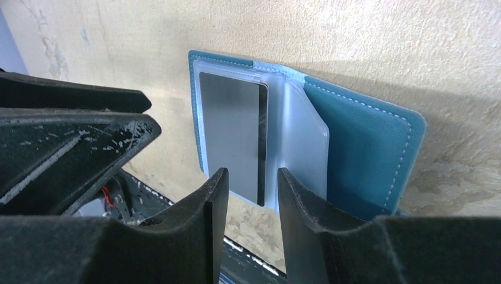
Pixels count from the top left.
Horizontally, the card holder at column 343, row 137 is offset from the gripper to the right.
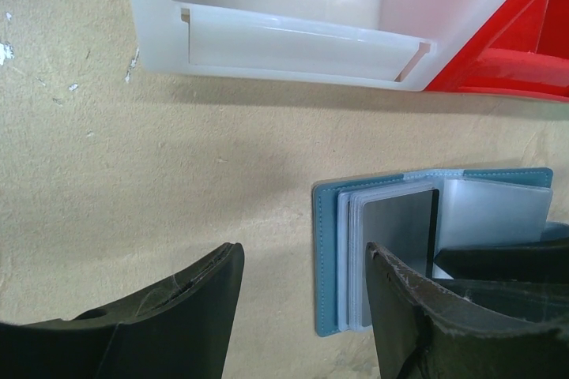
Horizontally, the blue card holder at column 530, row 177 is offset from the gripper to the right.
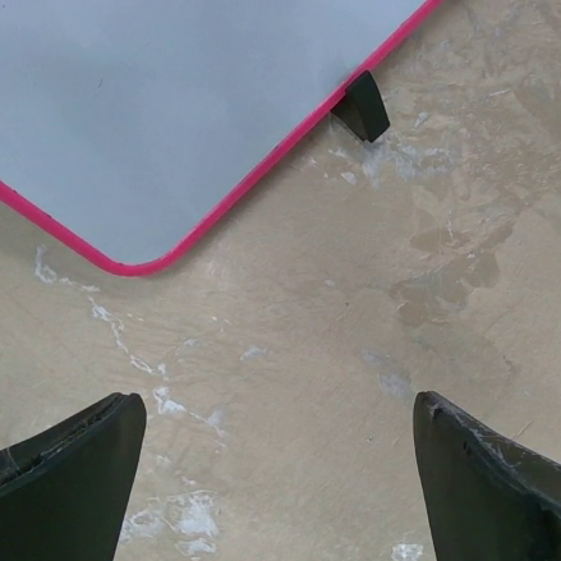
Horizontally, the whiteboard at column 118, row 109 is offset from the gripper to the left.
